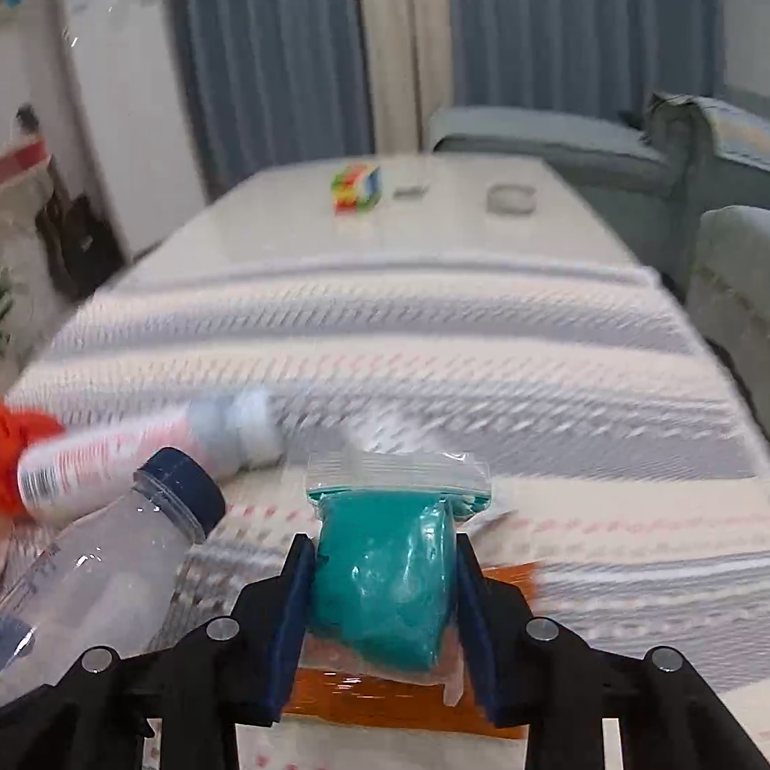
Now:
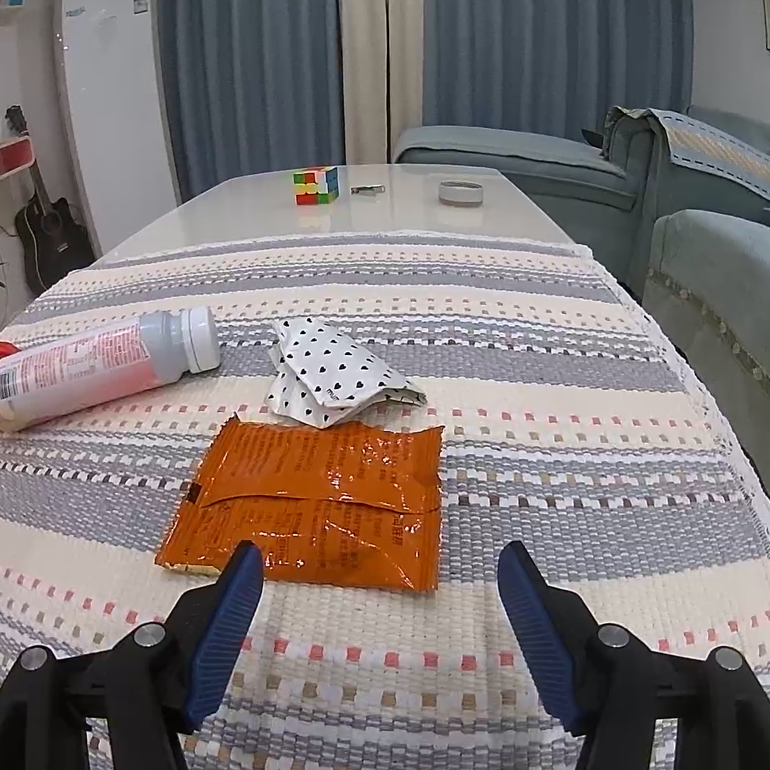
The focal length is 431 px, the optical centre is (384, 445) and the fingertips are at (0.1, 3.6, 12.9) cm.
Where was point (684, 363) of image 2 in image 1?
[756, 435]
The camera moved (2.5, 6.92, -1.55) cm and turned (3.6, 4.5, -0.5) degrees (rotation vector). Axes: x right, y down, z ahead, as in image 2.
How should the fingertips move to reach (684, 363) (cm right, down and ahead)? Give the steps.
In image 1: (756, 435)
Lens distortion: too large to triangulate
Depth by eye ≈ 25.4 cm
Right of the camera ≈ 21.8 cm
Down from the camera ≈ -6.0 cm
From the fingertips = (right, down, depth) - fingertips = (21.8, -6.0, 25.4) - (0.1, 3.6, 12.9) = (21.7, -9.6, 12.5) cm
If I closed now, would that point be between the fingertips? no
